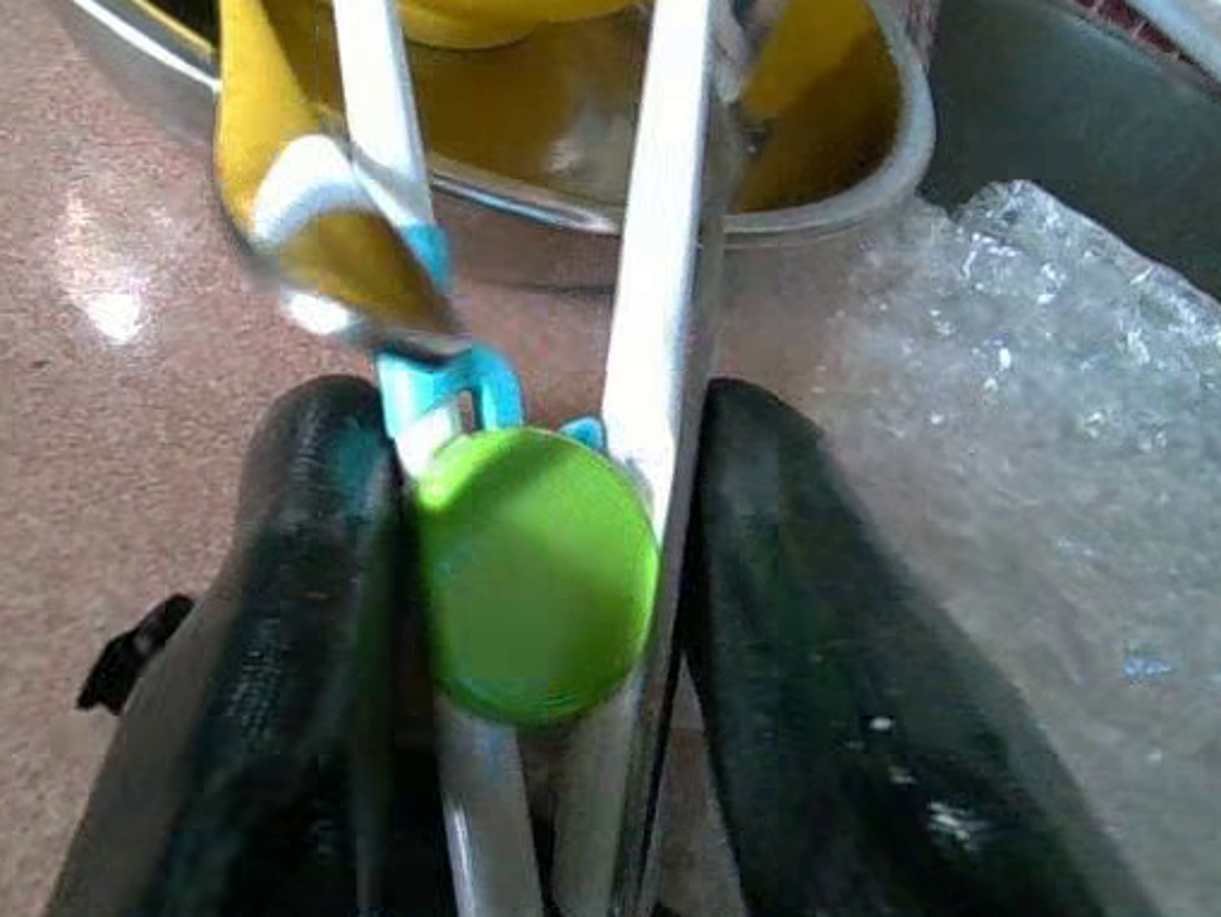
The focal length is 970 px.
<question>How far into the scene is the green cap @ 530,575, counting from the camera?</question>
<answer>About 8.0 cm.</answer>
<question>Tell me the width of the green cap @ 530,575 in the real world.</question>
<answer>About 1.9 cm.</answer>
